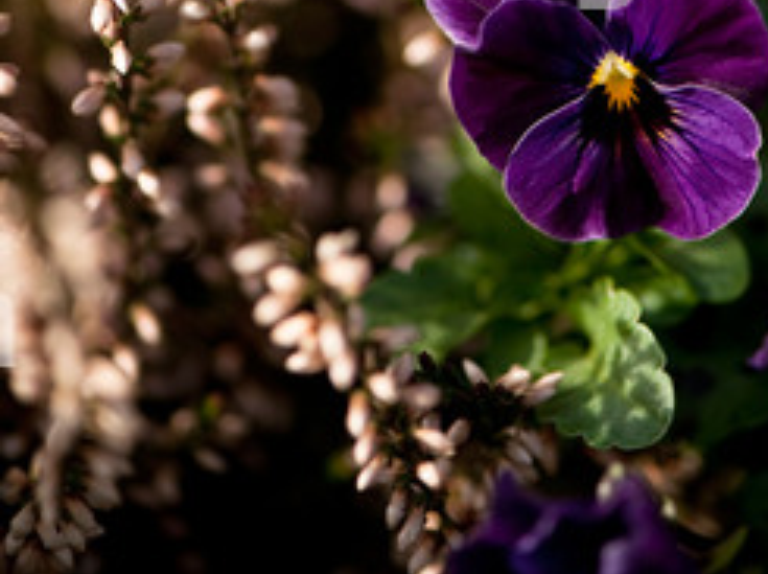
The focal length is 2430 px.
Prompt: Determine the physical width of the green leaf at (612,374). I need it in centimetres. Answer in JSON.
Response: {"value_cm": 1.3}

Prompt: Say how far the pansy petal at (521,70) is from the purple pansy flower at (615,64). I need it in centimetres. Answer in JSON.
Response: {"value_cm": 1.3}

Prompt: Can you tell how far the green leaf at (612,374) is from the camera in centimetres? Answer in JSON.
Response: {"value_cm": 30.4}

